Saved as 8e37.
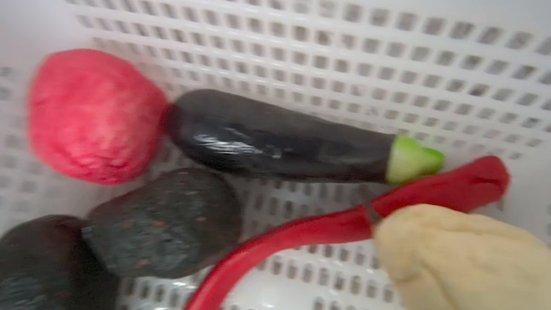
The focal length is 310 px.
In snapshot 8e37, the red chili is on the right.
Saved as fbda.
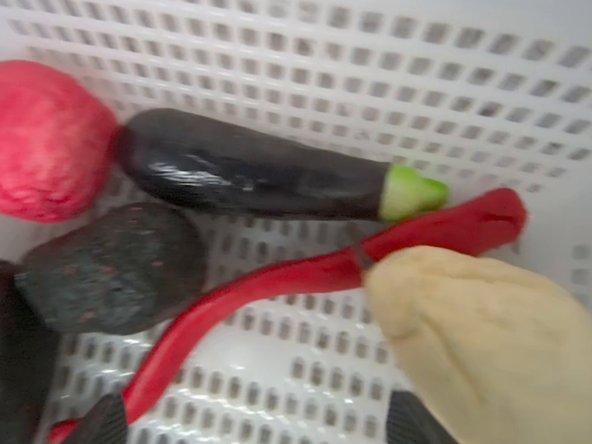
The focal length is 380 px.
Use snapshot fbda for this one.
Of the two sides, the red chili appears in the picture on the right.
